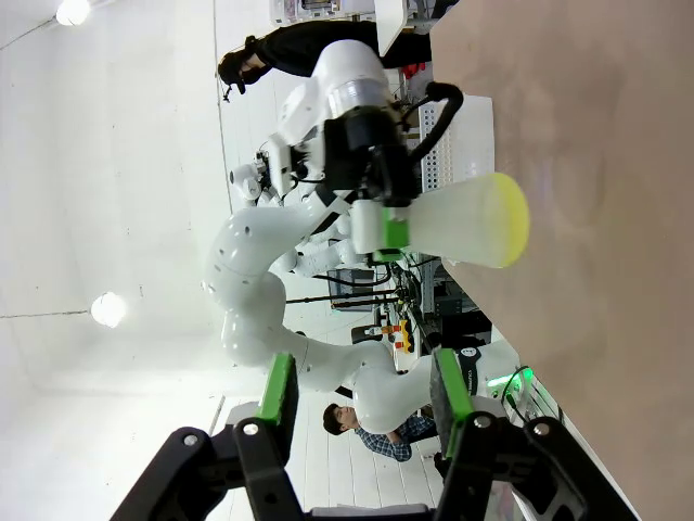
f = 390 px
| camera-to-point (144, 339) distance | 15.0 ft |
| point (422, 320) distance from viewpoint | 6.6 ft |
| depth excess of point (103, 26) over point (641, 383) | 9.4 ft |
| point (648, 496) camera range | 0.8 ft |
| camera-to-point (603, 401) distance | 1.1 ft |
